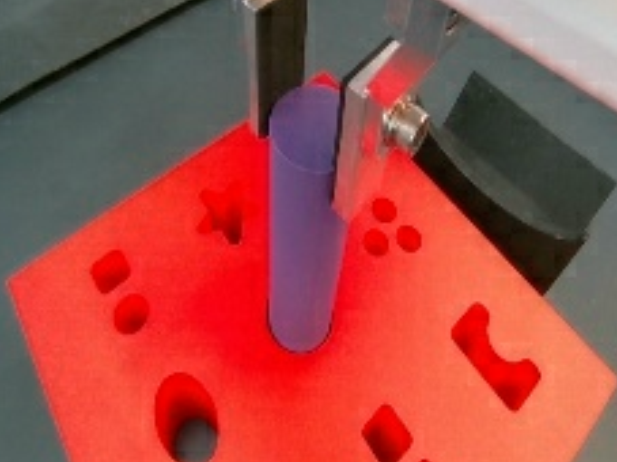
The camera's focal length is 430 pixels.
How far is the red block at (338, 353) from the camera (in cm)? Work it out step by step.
Actual size ≈ 28.5 cm
Edge pixels: (33, 353), (593, 353)
Size in the image = 593 - 33 = 560 px
Depth = focal length * actual size / size in the image = 430 * 28.5 / 560 = 21.9 cm
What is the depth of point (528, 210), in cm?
31.8
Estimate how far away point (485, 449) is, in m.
0.20
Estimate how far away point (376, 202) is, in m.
0.26
